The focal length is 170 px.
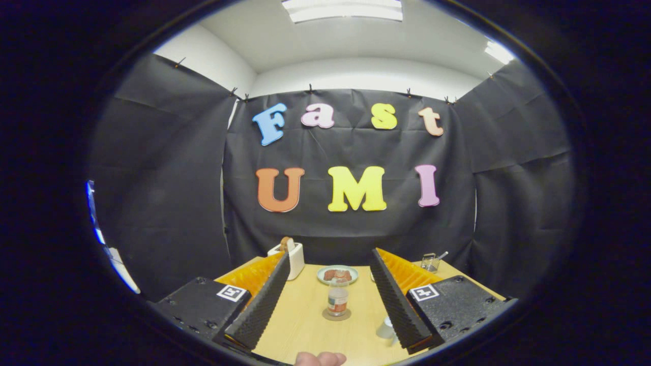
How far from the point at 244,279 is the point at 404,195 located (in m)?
0.98

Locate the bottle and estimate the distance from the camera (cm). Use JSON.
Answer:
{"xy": [337, 297], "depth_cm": 37.9}

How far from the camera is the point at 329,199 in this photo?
0.95m

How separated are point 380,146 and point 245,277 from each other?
1.08m

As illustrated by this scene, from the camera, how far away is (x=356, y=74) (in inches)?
47.07

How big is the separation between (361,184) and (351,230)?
12.03 inches

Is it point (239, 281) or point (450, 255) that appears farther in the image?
point (450, 255)

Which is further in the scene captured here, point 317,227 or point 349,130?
point 349,130

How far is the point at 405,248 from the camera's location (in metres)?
0.88

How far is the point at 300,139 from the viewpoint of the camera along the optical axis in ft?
3.41

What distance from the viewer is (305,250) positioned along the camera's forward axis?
0.90 m

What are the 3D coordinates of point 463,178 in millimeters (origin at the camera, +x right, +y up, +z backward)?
(959, 90, -923)

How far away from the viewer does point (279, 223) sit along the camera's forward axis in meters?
0.94

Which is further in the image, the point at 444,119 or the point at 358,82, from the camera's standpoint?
the point at 358,82

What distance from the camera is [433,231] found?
888 millimetres

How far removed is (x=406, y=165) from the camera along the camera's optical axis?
0.98m

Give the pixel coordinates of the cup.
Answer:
(385,328)

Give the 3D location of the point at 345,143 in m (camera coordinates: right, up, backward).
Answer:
(0.094, 0.340, -1.024)

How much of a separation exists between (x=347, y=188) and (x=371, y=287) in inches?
24.58
